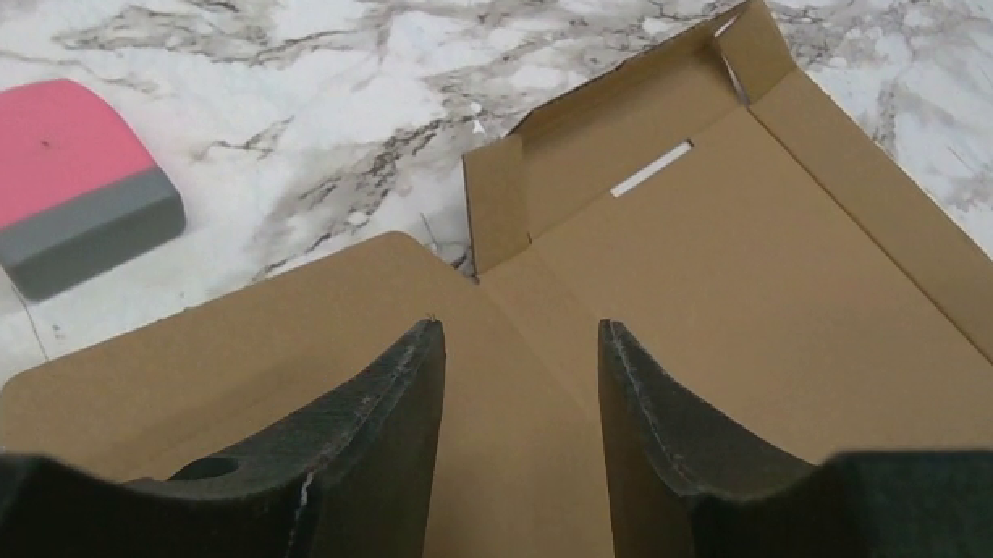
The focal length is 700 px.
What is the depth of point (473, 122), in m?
0.258
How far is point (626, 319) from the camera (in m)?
0.237
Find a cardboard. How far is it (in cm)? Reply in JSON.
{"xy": [772, 256], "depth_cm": 26.8}
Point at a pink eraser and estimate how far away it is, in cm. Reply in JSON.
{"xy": [63, 190], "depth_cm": 17.7}
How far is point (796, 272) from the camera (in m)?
0.267
